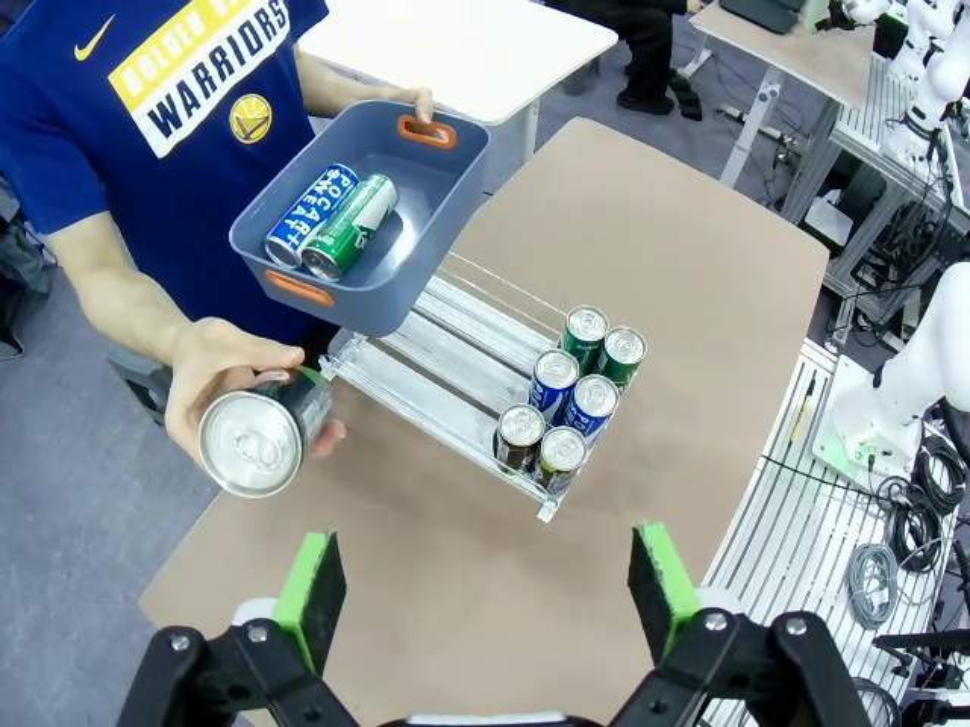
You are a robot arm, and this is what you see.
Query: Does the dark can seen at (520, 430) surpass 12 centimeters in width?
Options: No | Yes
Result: No
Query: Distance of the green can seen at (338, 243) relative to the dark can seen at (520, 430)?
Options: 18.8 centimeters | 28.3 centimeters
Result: 28.3 centimeters
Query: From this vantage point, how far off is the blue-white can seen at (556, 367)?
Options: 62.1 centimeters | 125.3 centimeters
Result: 62.1 centimeters
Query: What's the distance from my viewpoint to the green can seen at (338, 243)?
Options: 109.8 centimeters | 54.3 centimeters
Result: 54.3 centimeters
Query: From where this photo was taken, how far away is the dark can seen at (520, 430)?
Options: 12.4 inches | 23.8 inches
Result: 23.8 inches
